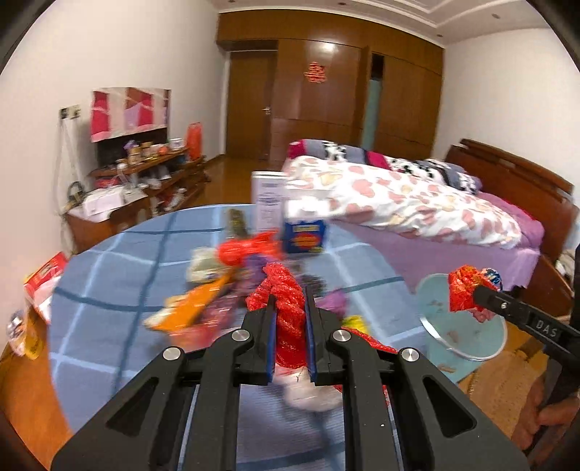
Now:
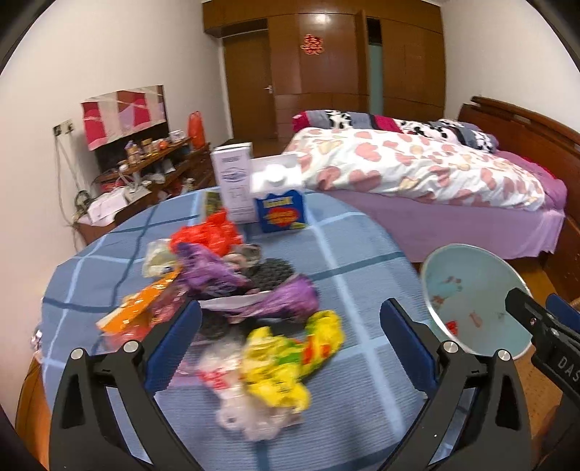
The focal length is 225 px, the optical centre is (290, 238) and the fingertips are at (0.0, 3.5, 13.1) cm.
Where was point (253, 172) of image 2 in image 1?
[288, 199]
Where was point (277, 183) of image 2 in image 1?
[309, 213]
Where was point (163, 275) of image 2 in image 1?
[208, 280]
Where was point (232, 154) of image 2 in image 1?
[272, 181]
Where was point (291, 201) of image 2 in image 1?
[317, 229]
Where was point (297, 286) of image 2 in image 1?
[337, 295]
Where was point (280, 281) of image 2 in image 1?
[316, 292]
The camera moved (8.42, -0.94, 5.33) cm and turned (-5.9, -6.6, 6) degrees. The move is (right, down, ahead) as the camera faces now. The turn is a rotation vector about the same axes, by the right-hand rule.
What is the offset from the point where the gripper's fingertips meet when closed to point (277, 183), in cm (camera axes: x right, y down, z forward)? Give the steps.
Same point in image 1: (309, 213)
Lens distortion: small
Without the rotation = (309, 213) rotated by (5.9, 6.6, -6) degrees = (332, 185)
Shift in x = 332 - 277 = 55 px
Pixels from centre = 332 - 290 = 42 px
Depth = (focal length · move right - pixels from centre · move ahead) / shift = (225 · 8.42 - 42 · 5.33) / 55 = (1894.5 - 223.86) / 55 = 1670.64 / 55 = 30.4 cm
Right of the camera = (x - centre x) · depth / focal length = (277 - 290) · 30.4 / 225 = -1.8 cm
Down from the camera = (y - centre y) · depth / focal length = (183 - 238) · 30.4 / 225 = -7.4 cm
From the fingertips = (right, down, depth) - fingertips = (-1.8, -7.4, 30.4) - (0.0, 3.5, 13.1) = (-1.8, -10.9, 17.3) cm
Between the fingers? no
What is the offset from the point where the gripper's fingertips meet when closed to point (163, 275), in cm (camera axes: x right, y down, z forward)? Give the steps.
Same point in image 1: (208, 280)
Lens distortion: too large to triangulate
Estimated depth ≈ 24.0 cm
Right of the camera ≈ -15.5 cm
Down from the camera ≈ 4.5 cm
From the fingertips = (right, down, depth) - fingertips = (-15.5, 4.5, 24.0) - (0.0, 3.5, 13.1) = (-15.5, 1.0, 10.9) cm
Between the fingers? no
